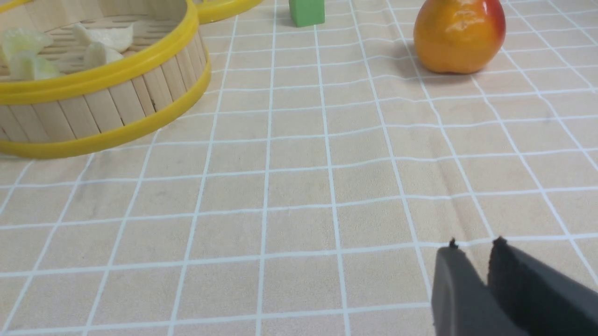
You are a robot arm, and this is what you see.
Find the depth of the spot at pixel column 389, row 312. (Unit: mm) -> 233
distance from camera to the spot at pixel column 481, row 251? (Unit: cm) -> 25.9
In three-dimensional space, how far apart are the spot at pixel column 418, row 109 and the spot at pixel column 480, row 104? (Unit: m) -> 0.054
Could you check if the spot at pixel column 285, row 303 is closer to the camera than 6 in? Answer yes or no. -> no
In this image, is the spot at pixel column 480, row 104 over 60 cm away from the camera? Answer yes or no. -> no
